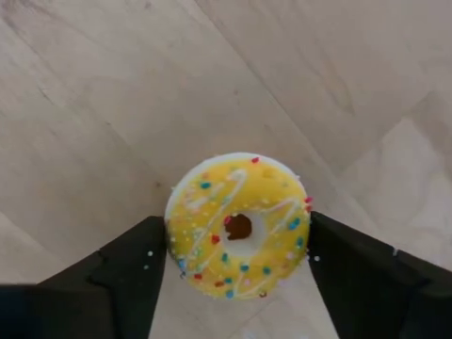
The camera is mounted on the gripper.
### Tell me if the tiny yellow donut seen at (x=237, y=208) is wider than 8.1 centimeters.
No.

